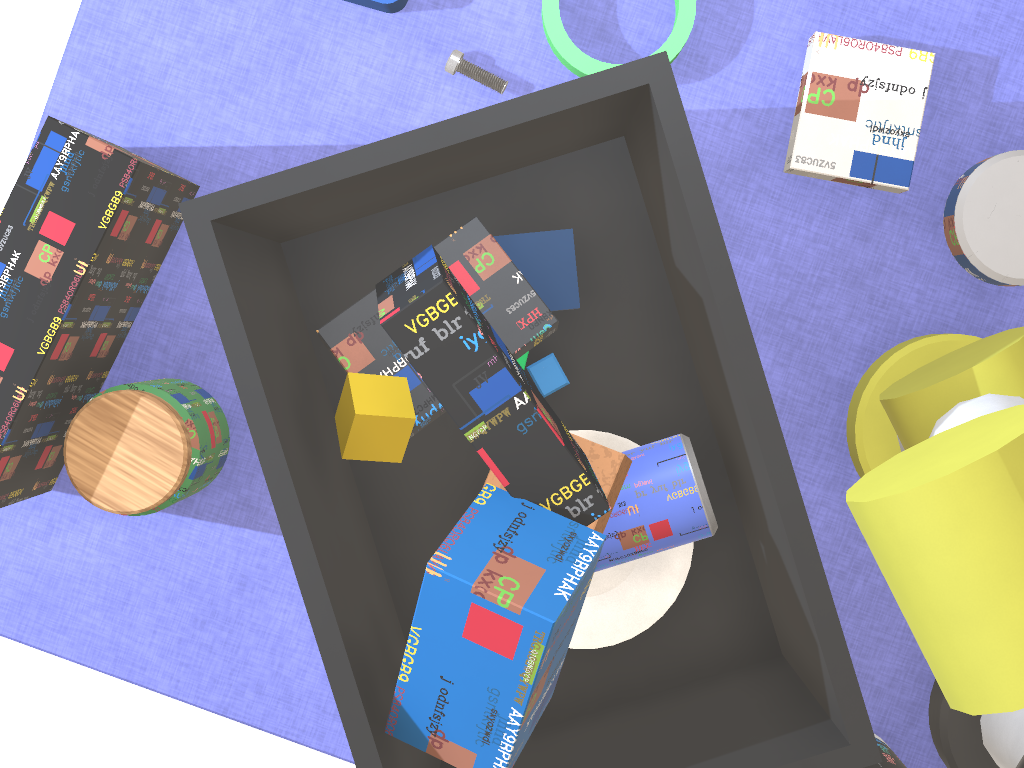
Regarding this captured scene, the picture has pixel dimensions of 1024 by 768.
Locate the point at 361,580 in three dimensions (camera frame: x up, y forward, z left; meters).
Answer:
(-0.116, 0.908, 0.089)

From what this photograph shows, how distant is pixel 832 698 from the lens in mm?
805

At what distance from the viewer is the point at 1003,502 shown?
618mm

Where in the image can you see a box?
(859, 112)

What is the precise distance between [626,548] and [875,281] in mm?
245

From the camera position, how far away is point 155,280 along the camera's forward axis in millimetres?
1005

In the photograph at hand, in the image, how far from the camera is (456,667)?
77.4cm

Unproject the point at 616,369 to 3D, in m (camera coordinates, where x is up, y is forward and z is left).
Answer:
(0.009, 1.000, -0.068)

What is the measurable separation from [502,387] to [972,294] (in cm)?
37.5

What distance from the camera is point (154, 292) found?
1.005 meters

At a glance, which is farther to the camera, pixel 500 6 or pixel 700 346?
pixel 500 6

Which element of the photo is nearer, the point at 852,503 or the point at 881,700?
the point at 852,503

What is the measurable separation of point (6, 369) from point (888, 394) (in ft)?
1.645

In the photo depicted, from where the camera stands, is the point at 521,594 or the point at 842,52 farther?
the point at 842,52

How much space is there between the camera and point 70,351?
89.7 cm

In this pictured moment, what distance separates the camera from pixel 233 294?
30.89 inches

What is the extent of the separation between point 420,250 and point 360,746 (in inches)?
13.52

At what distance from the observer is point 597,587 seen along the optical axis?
1002 mm
